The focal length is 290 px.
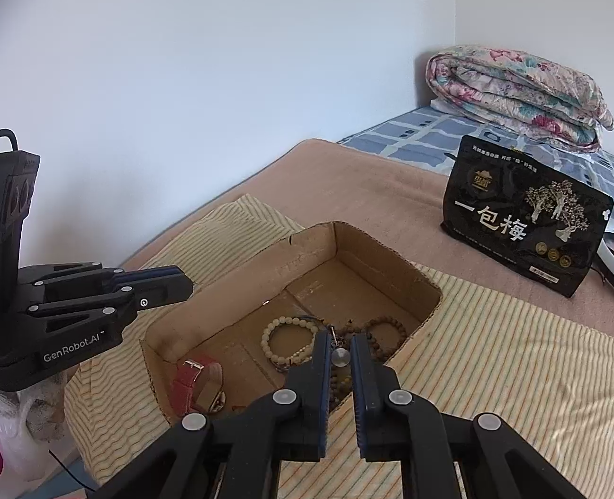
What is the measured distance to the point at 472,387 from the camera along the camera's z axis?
22.4 centimetres

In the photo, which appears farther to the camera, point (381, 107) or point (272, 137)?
point (381, 107)

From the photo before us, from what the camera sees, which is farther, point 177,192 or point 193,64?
point 177,192

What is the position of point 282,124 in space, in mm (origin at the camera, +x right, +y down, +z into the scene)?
(-60, -280, 614)

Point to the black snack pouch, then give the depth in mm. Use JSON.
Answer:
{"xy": [523, 224], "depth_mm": 306}

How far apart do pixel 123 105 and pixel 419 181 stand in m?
0.540

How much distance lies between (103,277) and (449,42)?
5.171 ft

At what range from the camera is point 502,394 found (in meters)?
0.211

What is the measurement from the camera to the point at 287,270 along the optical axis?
0.342 meters

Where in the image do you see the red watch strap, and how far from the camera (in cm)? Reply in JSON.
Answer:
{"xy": [190, 384], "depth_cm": 20.8}

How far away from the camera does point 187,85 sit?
417mm

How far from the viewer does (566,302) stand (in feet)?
0.893

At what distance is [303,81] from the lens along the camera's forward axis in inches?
23.48

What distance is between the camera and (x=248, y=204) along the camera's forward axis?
496 millimetres

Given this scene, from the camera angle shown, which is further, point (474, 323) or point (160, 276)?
point (474, 323)

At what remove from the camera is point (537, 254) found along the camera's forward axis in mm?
292

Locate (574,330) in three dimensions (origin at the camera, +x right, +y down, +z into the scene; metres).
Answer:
(0.325, 0.096, 0.233)

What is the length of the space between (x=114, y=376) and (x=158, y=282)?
0.227 metres

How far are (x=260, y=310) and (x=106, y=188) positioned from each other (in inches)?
13.01
